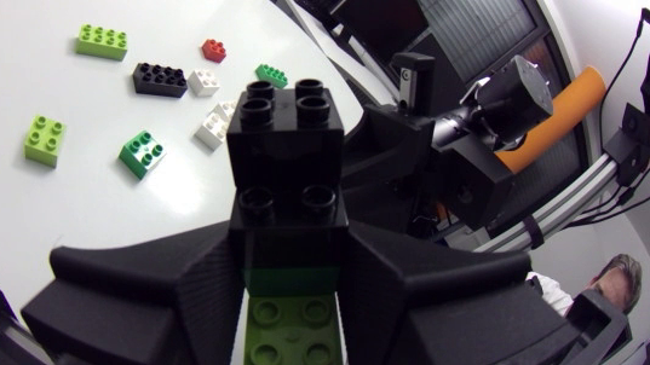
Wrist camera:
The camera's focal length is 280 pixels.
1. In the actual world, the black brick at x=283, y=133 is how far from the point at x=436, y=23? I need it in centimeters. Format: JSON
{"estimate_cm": 275.7}
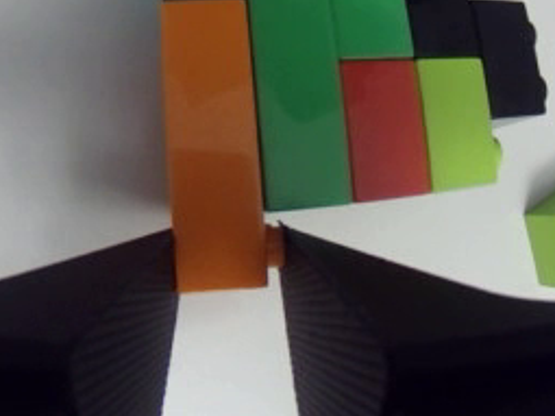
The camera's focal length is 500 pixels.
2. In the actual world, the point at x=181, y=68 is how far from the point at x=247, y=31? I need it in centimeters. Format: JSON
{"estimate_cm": 1.6}
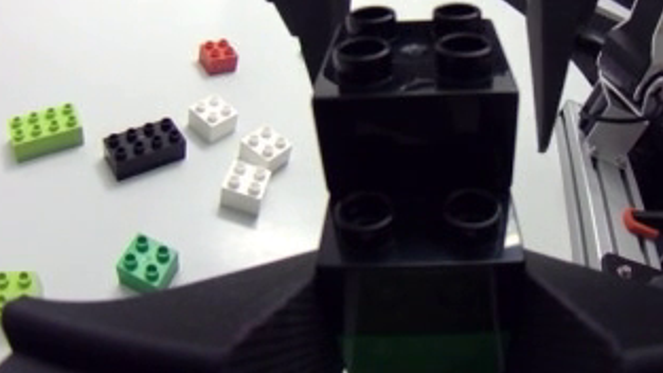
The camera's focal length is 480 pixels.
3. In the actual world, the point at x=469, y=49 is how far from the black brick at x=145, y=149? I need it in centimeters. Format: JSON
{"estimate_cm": 32.0}
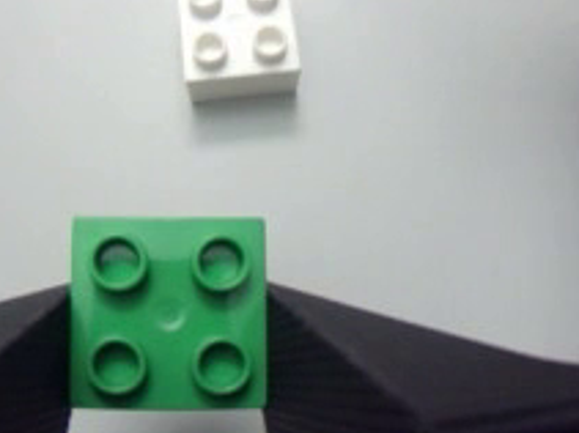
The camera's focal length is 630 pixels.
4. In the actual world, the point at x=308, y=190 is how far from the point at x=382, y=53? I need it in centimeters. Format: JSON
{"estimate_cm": 4.8}
